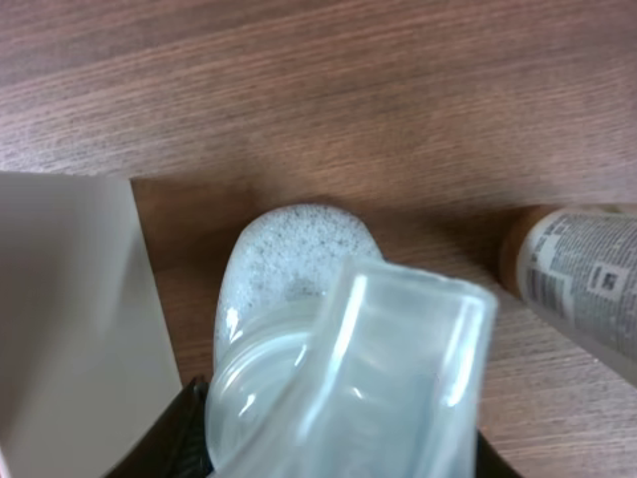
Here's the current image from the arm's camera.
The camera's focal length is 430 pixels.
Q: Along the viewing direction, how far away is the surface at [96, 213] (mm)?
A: 172 mm
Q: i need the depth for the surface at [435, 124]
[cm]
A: 19.2 cm
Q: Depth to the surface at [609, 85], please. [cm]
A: 18.5 cm
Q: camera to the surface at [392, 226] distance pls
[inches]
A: 7.8 in
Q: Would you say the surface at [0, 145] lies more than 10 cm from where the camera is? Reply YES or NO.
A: YES
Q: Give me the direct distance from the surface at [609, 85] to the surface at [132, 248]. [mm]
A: 223 mm
